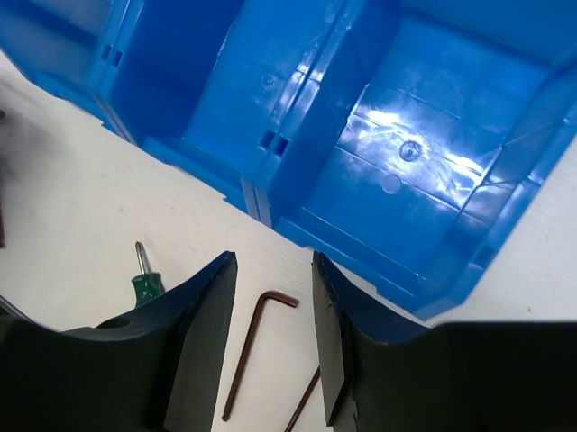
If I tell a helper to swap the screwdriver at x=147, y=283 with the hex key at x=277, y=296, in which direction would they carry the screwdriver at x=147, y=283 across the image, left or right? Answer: right
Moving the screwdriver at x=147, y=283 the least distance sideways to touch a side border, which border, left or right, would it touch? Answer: left
